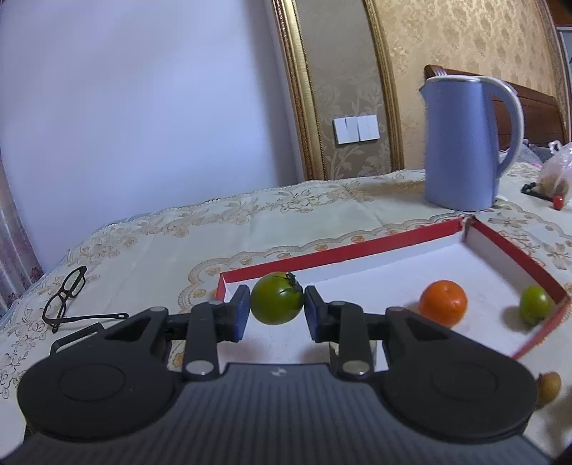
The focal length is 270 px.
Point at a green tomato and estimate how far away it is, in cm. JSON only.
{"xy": [276, 299], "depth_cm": 14.2}
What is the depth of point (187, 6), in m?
0.664
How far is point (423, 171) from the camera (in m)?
0.613
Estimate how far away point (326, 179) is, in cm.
90.4
